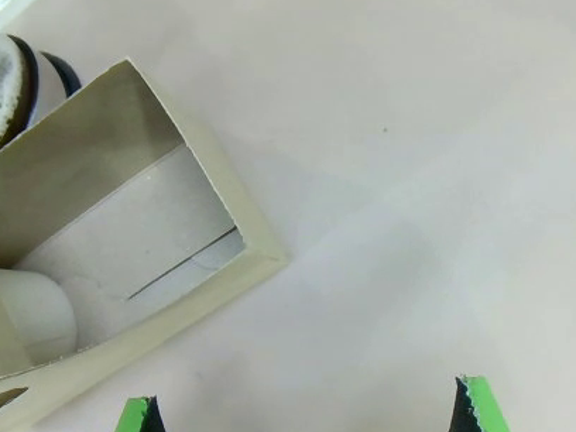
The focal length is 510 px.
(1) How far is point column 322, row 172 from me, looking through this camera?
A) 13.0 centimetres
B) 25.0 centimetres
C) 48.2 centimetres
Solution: B
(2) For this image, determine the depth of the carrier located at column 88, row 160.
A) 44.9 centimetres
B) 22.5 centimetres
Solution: B
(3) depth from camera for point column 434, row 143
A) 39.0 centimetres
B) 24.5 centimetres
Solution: B
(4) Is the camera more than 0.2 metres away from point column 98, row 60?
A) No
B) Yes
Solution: B
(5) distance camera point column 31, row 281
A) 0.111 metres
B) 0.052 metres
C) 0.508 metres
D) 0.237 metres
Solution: D
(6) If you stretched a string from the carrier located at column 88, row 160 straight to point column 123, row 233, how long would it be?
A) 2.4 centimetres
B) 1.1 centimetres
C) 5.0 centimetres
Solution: C
